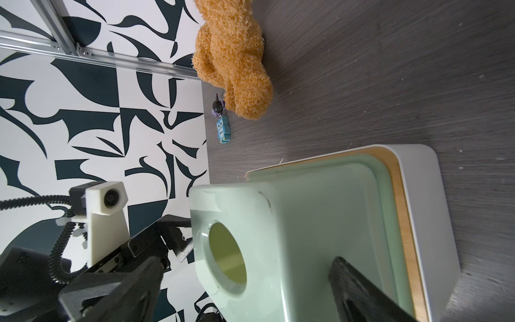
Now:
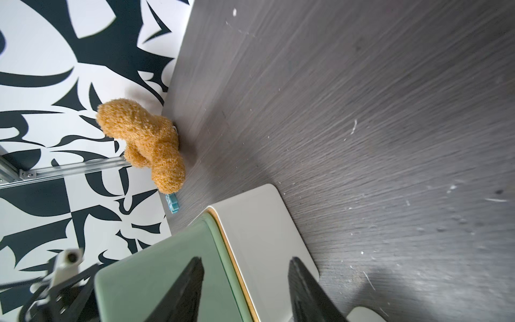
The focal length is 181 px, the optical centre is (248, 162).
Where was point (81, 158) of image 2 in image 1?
[136, 52]
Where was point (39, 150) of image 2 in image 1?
[99, 25]
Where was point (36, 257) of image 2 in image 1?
[86, 139]
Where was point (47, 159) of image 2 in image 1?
[104, 40]
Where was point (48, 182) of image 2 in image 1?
[101, 67]
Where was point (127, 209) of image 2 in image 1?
[170, 124]
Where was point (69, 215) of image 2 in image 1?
[118, 110]
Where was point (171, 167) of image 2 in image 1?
[262, 87]
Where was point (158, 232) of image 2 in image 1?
[194, 156]
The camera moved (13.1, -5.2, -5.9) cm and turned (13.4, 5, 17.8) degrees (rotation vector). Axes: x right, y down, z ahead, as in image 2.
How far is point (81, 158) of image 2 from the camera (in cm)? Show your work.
In image 1: (136, 52)
Lens distortion: small, but non-square pixels can throw off triangulation
Depth ≈ 68.5 cm
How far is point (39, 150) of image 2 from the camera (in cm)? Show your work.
In image 1: (99, 25)
Lens distortion: small, but non-square pixels can throw off triangulation
Depth ≈ 55.5 cm
